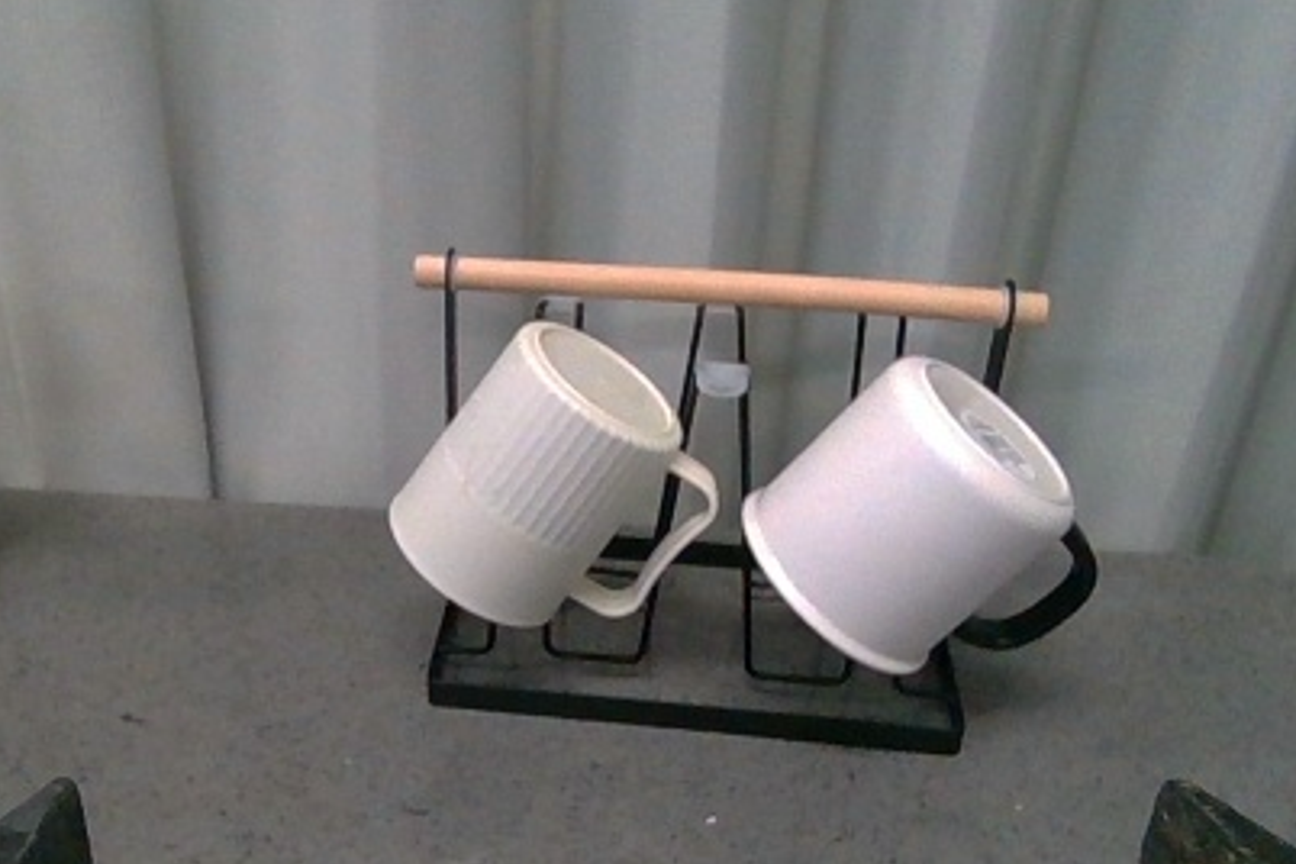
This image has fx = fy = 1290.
In reality, the plain white mug @ <923, 501> is 4.3 inches wide.
The depth of the plain white mug @ <923, 501> is 17.6 inches.
The depth of the cup @ <565, 436> is 18.3 inches.
The cup @ <565, 436> lies at a distance from the rack @ <717, 656> of about 6.6 inches.
